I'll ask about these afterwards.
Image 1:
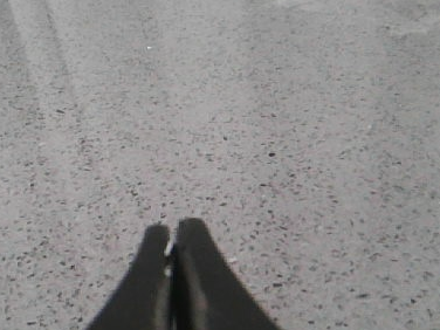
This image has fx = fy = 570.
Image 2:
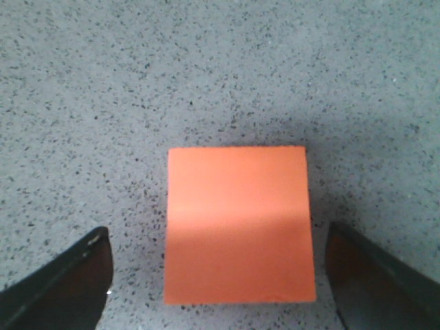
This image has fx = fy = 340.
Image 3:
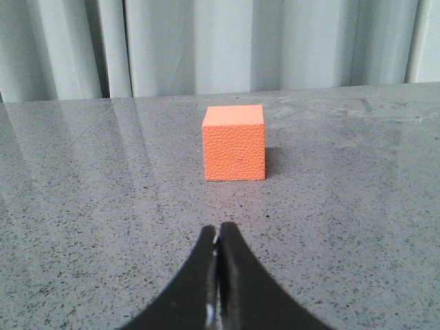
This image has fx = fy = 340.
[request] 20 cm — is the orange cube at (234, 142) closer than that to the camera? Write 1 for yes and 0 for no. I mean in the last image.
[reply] 0
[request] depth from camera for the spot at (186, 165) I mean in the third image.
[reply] approx. 38.3 cm
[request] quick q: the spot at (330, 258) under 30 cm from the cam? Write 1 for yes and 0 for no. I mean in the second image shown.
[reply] 1
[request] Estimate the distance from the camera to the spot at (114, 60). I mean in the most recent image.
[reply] approx. 63.7 cm
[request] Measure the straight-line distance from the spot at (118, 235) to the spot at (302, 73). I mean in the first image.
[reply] approx. 17.2 cm
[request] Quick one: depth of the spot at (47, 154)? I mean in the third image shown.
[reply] approx. 42.6 cm
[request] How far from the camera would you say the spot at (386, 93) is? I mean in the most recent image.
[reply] approx. 59.9 cm
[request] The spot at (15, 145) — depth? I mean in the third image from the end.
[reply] approx. 29.5 cm
